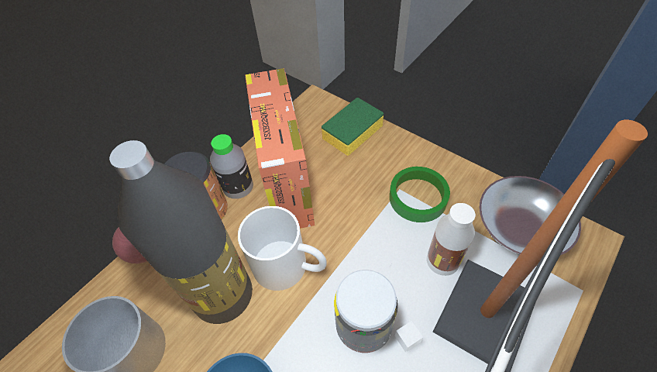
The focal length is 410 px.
### Between the jar at (365, 311) and the bowl at (520, 211), what's the distance? (in centimeters) Roughly is fine.
33

### camera to the bowl at (520, 211) longer than camera to the jar at (365, 311)?
Yes

### Where along the depth axis is the bottle at (180, 234), counting from the camera? (in centimeters) Roughly is fine.
39

